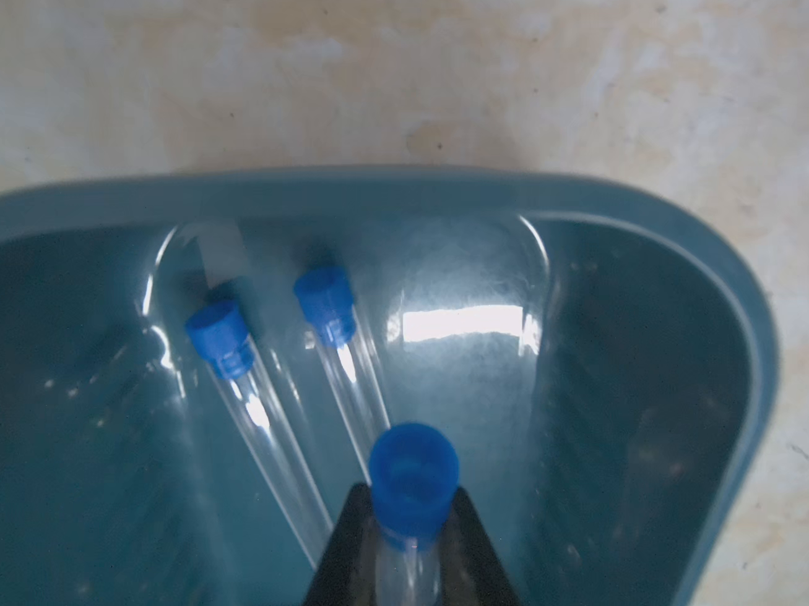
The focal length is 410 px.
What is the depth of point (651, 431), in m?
0.103
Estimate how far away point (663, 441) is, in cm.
9.9
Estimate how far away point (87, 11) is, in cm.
9.9
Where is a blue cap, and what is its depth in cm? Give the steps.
Pixel: (411, 460)
Edge pixels: (369, 475), (456, 486)
Size in the image = √((456 − 369)² + (486 − 475)²) = 88 px
Physical size ≈ 1.6 cm
Depth = focal length × physical size / size in the image = 410 × 1.6 / 88 = 7.5 cm
